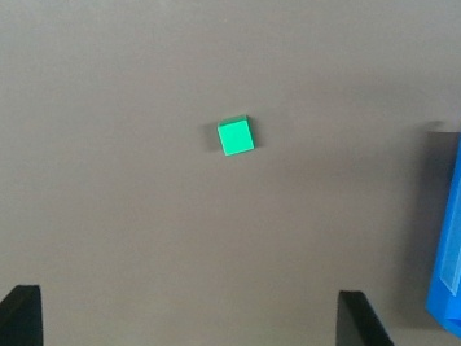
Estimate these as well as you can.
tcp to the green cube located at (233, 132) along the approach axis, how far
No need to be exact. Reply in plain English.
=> In the gripper's forward direction, the gap from the tips to the green cube located at (233, 132) measures 43 centimeters.
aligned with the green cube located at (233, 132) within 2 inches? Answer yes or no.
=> Yes
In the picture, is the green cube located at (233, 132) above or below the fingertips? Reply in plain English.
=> In the picture, the green cube located at (233, 132) is above the fingertips.
